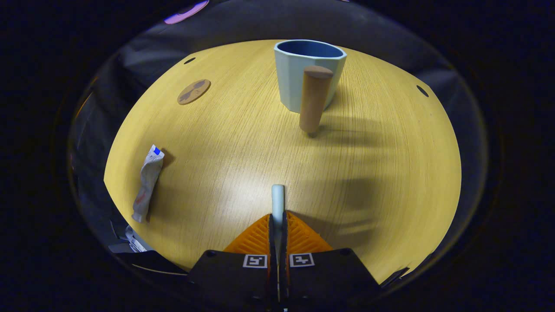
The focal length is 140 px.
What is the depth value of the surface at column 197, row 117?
19.6 centimetres, roughly.
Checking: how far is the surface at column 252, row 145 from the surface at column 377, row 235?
About 21.1 centimetres apart.
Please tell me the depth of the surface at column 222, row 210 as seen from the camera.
It's 14.6 centimetres away.
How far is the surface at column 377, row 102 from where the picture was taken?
About 17.7 centimetres from the camera.
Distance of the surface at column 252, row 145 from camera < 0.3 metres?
Yes.
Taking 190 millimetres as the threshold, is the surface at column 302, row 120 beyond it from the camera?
No.
